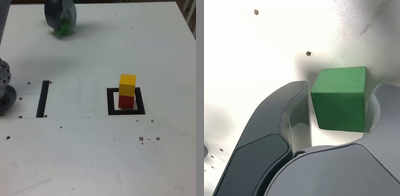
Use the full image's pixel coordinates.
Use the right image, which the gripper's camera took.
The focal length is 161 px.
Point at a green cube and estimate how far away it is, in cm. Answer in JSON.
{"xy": [340, 99], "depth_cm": 11.3}
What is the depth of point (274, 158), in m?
0.065
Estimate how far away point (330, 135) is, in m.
0.204
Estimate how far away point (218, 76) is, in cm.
20.7
